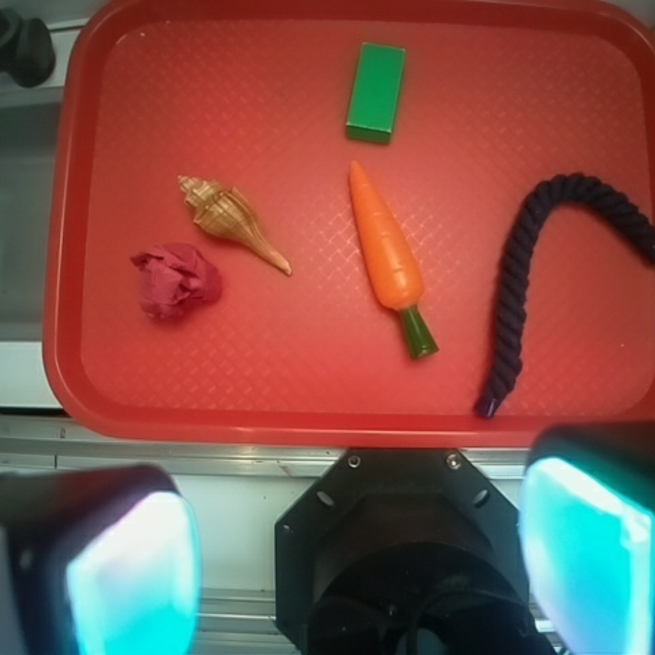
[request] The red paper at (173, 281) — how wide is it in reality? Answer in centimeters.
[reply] 4.5 cm.
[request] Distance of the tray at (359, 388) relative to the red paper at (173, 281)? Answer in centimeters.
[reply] 12.7 cm.
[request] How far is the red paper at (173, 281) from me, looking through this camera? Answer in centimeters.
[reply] 24.9 cm.
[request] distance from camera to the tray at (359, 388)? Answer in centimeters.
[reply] 28.6 cm.
